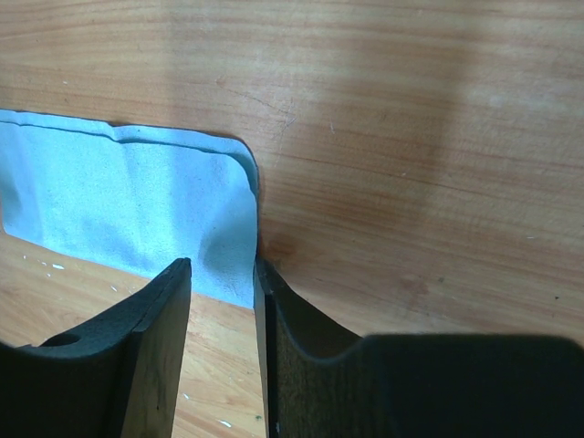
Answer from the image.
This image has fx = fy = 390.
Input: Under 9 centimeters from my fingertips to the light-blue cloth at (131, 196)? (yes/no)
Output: yes
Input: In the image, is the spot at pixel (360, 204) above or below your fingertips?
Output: above
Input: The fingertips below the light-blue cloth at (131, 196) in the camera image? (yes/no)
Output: yes
